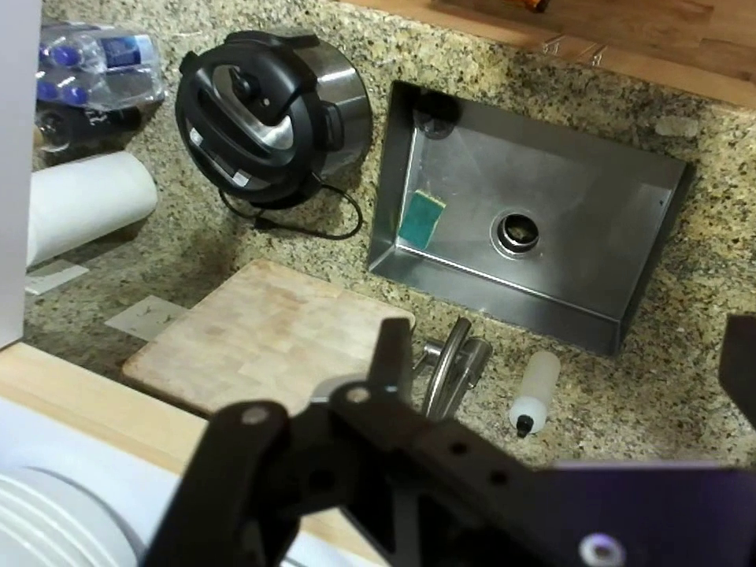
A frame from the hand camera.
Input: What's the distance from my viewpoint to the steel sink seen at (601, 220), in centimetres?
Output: 110.9
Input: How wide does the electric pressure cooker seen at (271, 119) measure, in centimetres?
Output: 28.7
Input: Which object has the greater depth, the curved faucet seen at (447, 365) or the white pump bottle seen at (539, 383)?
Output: white pump bottle
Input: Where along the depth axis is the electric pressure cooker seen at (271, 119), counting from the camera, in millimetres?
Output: 790
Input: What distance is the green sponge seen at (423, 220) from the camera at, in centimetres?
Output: 122.0
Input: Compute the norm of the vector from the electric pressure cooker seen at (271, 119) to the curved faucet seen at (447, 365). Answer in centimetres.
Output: 41.4
